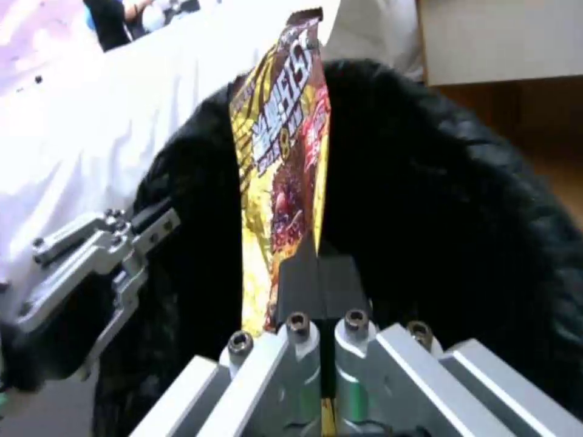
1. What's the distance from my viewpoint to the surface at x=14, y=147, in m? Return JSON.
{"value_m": 0.469}
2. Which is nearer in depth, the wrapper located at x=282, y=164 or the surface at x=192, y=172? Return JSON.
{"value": "wrapper located at x=282, y=164"}
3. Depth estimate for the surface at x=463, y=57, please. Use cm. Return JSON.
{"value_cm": 59.0}
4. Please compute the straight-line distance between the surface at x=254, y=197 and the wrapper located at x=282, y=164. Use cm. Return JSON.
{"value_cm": 2.0}
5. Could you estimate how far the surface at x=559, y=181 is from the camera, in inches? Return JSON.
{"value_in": 24.8}
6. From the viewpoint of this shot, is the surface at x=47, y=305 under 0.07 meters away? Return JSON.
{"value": false}
